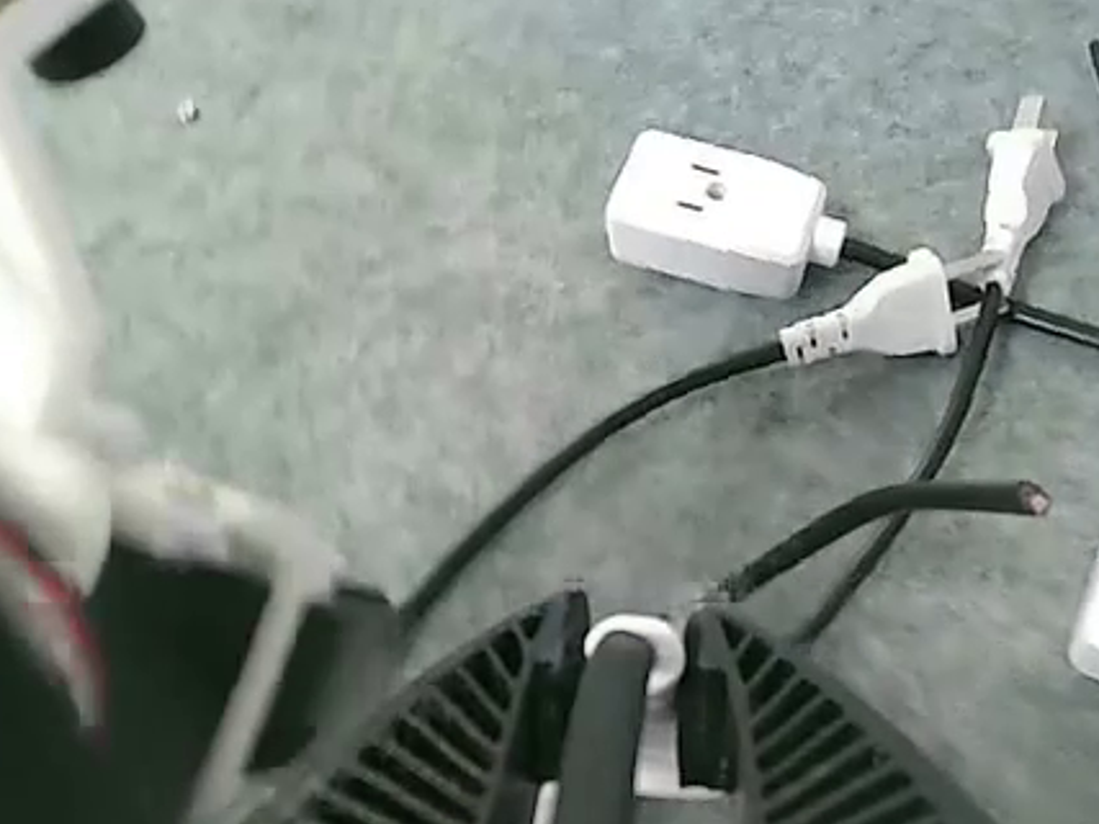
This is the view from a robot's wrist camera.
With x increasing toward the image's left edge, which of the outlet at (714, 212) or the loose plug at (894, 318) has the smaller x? The loose plug.
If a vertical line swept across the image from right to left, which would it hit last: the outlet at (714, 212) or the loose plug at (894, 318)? The outlet.
